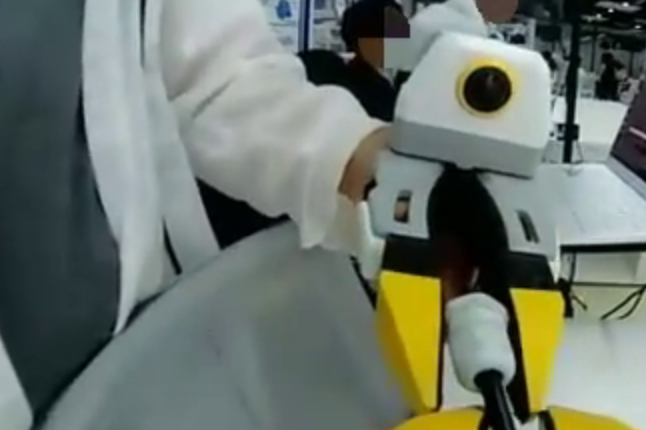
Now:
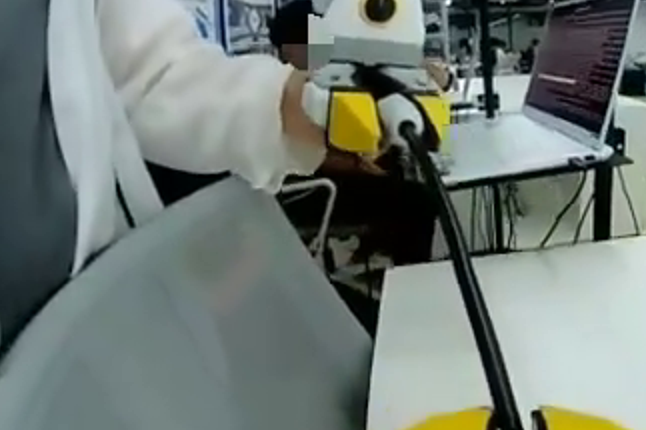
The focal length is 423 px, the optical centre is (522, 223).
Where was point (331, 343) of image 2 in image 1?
[383, 399]
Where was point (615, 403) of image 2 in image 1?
out of view
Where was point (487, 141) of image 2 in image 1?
[566, 191]
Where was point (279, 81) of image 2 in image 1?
[360, 133]
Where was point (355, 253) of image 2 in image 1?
hidden
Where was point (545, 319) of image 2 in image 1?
[598, 402]
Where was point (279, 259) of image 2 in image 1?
[338, 309]
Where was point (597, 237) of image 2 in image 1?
out of view
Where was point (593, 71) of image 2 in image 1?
out of view
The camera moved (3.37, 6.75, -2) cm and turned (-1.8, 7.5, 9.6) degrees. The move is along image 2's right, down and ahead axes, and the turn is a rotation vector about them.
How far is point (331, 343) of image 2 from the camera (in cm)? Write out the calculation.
Match in image 1: (383, 399)
Lens distortion: too large to triangulate
Depth ≈ 39.0 cm
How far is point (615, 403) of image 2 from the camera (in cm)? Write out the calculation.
Match in image 1: out of view, so can't triangulate
Depth ≈ 36.1 cm
